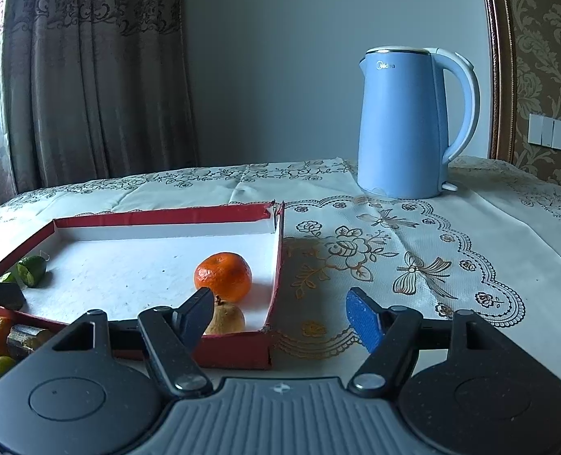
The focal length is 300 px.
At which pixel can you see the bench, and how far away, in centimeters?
(466, 242), 28.8 centimeters

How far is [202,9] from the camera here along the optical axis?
105.7 centimetres

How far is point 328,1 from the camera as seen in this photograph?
2.909 ft

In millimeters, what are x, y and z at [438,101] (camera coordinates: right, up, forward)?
(229, 181, 372)

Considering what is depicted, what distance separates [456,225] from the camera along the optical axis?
331 mm

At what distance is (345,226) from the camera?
1.152 ft

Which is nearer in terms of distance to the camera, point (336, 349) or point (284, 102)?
point (336, 349)

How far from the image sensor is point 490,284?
0.736 ft

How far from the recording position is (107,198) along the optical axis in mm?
495

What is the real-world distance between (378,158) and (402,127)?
0.203 ft

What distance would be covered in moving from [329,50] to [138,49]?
2.528 ft

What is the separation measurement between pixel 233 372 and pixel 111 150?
1020 millimetres

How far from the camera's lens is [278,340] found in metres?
0.198

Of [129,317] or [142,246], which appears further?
[142,246]

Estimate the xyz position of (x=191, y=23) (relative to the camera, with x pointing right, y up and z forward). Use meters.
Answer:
(-0.401, 0.914, 1.099)

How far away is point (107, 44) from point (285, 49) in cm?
66.7

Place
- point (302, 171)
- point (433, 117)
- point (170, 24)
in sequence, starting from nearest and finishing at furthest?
point (433, 117), point (302, 171), point (170, 24)

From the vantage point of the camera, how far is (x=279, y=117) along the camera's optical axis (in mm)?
1143
